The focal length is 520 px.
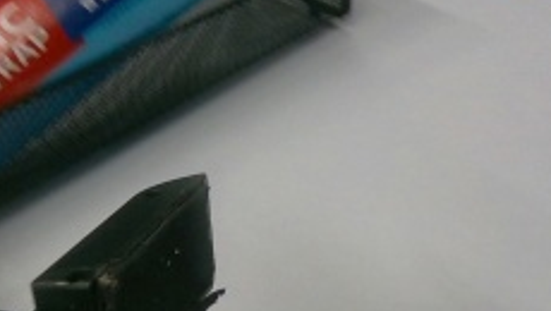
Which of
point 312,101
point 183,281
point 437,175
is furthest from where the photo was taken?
point 312,101

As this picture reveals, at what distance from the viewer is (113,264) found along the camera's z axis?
69 mm

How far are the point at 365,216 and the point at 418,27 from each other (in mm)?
186

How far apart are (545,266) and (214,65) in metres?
0.222

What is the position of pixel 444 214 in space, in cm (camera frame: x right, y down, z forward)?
(8.5, 3.0, 25.2)

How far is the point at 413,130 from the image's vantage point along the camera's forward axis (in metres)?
0.300

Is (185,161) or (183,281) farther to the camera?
(185,161)

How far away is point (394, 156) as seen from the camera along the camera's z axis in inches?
11.27

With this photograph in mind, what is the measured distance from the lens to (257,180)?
0.936 feet

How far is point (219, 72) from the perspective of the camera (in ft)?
1.115

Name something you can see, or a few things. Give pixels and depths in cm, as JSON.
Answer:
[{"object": "box", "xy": [39, 3], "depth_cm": 25.9}]

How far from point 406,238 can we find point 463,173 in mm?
56

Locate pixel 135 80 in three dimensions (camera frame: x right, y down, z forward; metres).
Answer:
(-0.074, -0.040, 0.301)

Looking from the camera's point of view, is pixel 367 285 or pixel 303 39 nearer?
pixel 367 285

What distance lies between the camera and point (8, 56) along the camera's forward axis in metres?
0.255

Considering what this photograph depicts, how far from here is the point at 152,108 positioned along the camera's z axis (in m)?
0.324

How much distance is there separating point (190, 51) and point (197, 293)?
24.2 centimetres

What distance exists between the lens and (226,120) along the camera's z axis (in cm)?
32.5
